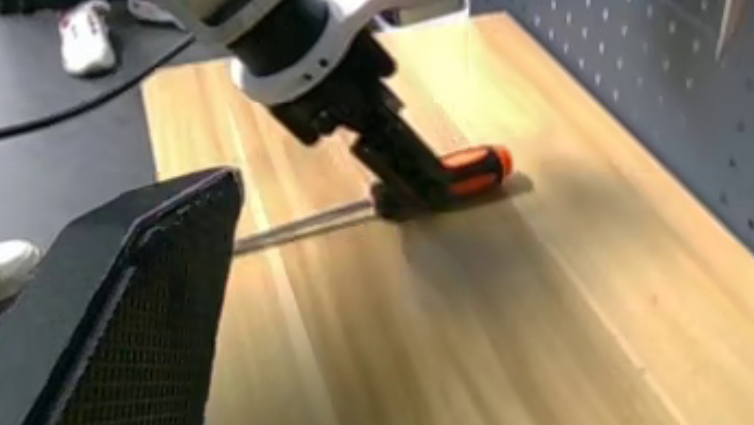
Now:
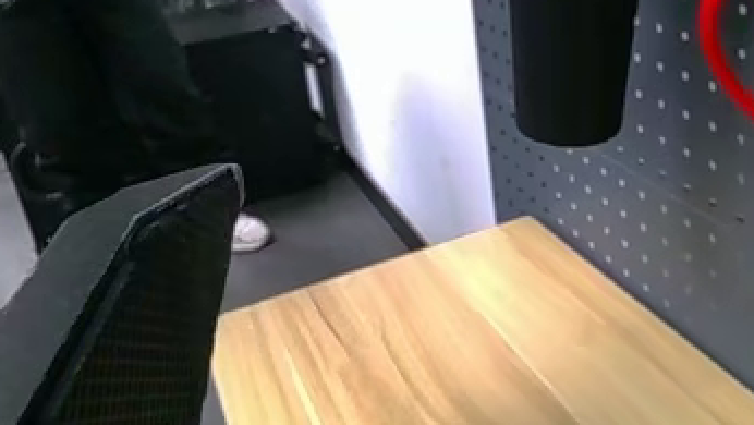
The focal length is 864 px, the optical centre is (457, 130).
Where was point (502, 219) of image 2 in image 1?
[476, 12]
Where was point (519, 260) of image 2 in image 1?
[490, 58]
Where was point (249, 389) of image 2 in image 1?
[189, 147]
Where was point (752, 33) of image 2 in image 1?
out of view
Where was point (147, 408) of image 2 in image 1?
on the gripper
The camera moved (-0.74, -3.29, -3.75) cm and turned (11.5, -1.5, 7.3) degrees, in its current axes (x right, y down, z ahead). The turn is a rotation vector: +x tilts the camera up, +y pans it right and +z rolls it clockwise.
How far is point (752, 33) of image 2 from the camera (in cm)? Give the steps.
Same point in image 1: out of view, so can't triangulate
Depth by eye ~ 43.3 cm
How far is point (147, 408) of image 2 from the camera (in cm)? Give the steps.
Same point in image 1: it moves with the camera, so can't triangulate
Depth by eye ~ 7.3 cm
